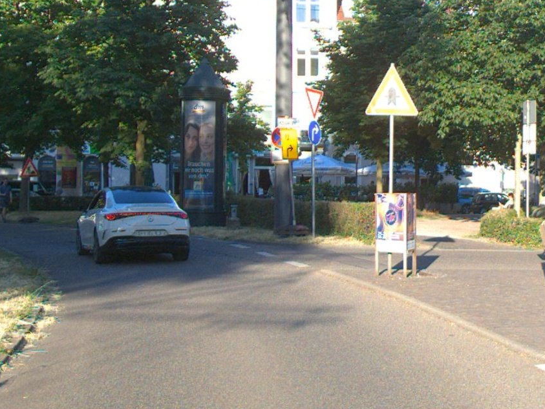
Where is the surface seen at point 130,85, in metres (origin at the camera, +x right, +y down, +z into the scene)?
(-4.79, -3.87, 36.29)

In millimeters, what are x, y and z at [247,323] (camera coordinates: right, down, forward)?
(-277, 1297, 12143)

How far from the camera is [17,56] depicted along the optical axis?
4299cm

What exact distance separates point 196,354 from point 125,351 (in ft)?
2.21

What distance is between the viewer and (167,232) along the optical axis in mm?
20139

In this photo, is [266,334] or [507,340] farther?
[266,334]

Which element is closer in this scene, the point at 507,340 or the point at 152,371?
the point at 152,371

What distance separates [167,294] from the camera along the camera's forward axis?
51.3ft

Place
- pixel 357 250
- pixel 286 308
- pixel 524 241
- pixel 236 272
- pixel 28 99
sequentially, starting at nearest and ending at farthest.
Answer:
1. pixel 286 308
2. pixel 236 272
3. pixel 357 250
4. pixel 524 241
5. pixel 28 99

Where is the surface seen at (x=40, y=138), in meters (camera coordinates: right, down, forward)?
(-9.74, -2.68, 45.60)

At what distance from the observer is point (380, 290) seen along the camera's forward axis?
589 inches

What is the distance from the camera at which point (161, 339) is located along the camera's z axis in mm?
10978

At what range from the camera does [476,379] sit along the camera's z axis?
832 cm

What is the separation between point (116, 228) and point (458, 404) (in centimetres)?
1337

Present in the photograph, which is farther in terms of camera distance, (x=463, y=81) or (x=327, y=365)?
(x=463, y=81)

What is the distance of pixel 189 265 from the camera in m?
21.0

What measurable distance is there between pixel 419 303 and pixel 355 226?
42.2ft

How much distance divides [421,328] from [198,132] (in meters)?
24.0

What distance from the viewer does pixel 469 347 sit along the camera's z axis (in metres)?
10.0

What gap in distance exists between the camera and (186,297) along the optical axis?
15.0 meters

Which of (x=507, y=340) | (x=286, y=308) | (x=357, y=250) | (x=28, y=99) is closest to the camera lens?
(x=507, y=340)

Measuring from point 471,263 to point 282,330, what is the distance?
943cm

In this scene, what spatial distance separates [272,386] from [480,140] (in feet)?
91.6
